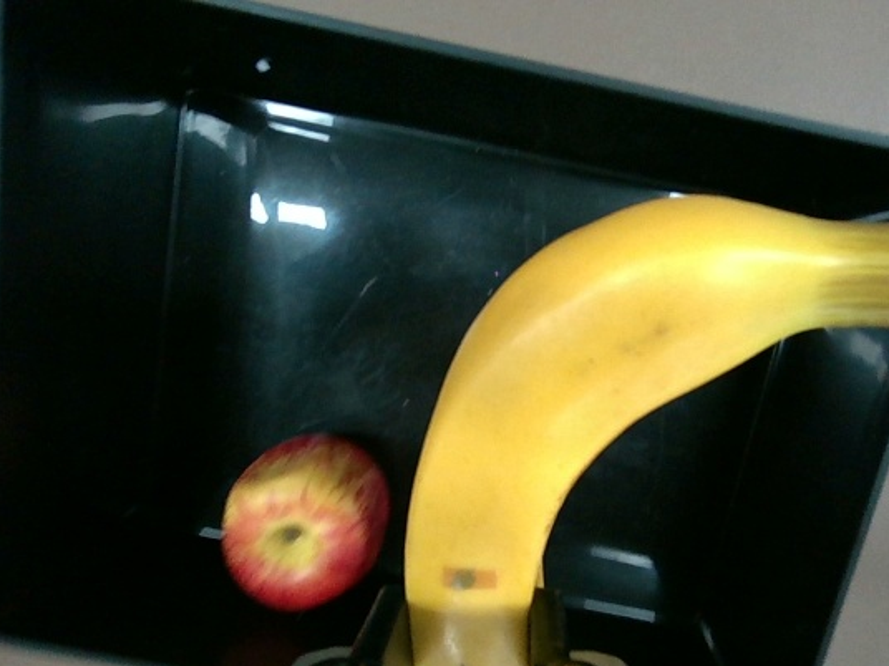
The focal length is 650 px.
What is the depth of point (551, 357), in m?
0.119
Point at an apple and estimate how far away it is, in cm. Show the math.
Position in the image: (307, 512)
Endpoints: (240, 586), (371, 456)
Size in pixels = sqrt((371 - 240)^2 + (586 - 456)^2) = 185 px
Actual size ≈ 7.8 cm
Distance = focal length * actual size / size in pixels = 650 * 7.8 / 185 = 27.4 cm
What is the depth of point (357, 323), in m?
0.317
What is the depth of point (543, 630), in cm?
14.0
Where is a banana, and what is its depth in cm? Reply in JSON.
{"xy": [654, 299], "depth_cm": 11.4}
